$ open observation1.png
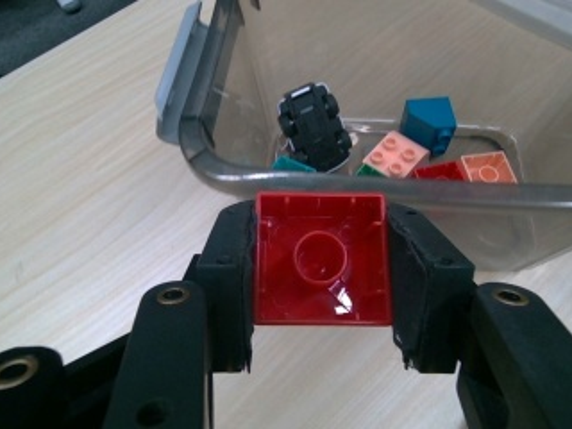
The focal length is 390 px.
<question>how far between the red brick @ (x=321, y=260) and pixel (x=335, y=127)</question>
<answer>194 millimeters</answer>
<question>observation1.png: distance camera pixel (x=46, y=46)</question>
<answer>1369 millimeters</answer>
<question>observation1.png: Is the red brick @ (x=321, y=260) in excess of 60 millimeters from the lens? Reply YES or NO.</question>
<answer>YES</answer>
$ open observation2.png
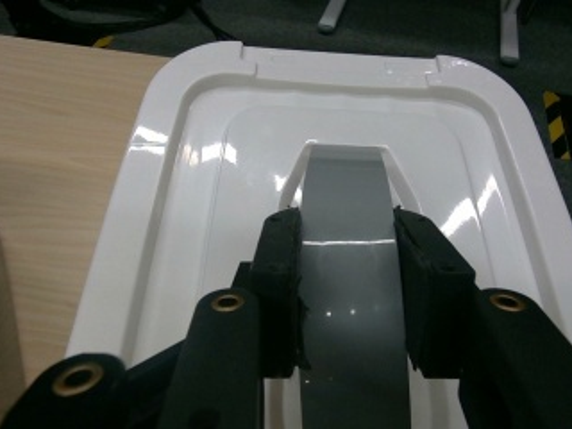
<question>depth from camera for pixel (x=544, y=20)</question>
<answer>1648 millimeters</answer>
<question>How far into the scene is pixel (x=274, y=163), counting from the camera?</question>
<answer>153 millimeters</answer>
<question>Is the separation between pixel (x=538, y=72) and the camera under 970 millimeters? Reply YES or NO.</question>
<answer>NO</answer>
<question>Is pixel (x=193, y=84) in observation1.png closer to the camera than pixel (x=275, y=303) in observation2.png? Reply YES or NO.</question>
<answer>NO</answer>
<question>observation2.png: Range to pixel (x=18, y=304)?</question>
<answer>291 millimeters</answer>
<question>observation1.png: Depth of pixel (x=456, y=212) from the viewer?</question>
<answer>153 millimeters</answer>
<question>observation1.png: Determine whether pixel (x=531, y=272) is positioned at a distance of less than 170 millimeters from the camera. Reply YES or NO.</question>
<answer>NO</answer>
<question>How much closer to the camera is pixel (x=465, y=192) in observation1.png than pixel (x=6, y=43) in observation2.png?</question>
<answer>336 millimeters</answer>
